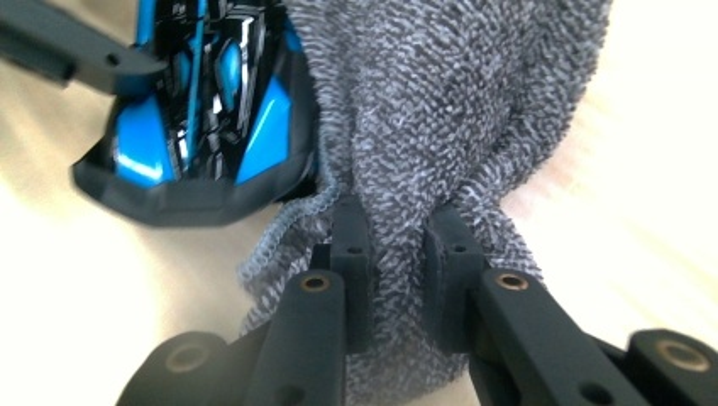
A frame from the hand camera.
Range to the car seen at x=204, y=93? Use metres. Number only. 0.108
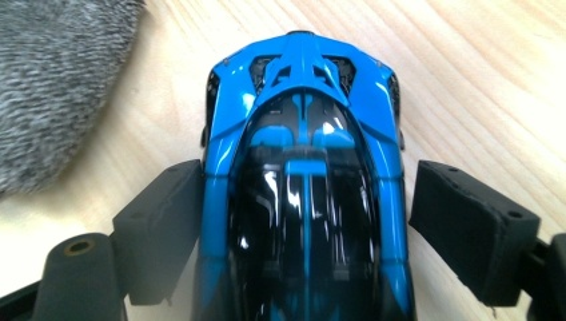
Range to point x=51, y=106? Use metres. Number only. 0.098
